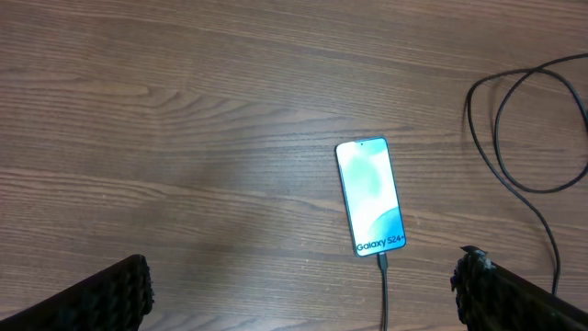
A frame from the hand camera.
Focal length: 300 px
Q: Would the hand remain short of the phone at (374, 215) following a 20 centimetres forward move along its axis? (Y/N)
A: Y
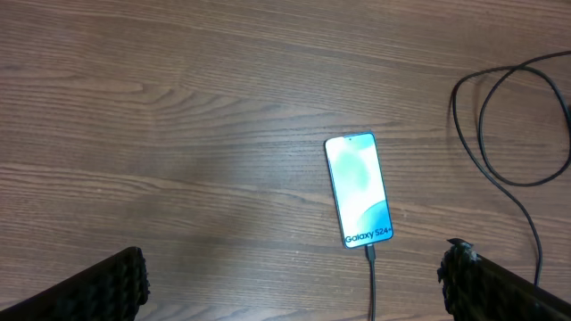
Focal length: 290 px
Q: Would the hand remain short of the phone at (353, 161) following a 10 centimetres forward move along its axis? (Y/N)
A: Y
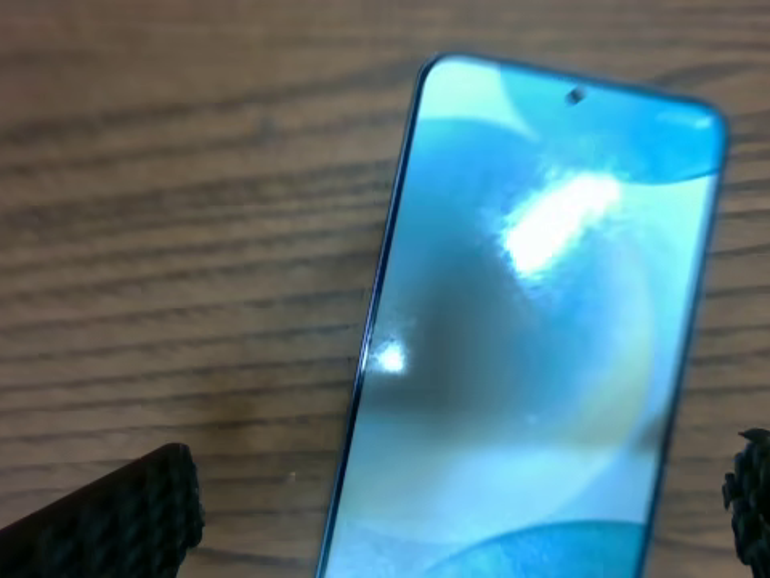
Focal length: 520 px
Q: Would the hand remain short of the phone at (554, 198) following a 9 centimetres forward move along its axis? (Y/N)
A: N
